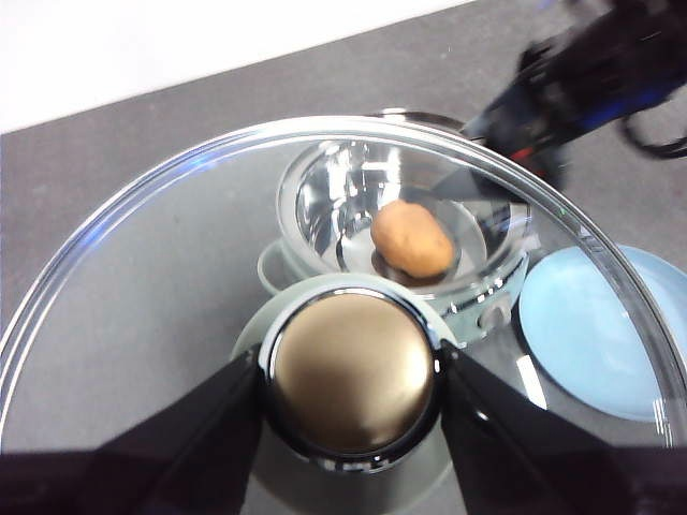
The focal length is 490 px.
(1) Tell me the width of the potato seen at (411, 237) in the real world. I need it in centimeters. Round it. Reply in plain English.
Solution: To fit around the potato seen at (411, 237), the fingers should spread 8 cm.
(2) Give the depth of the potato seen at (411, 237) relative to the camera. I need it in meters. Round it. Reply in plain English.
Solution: Relative to the camera, the potato seen at (411, 237) sits at a depth of 0.44 m.
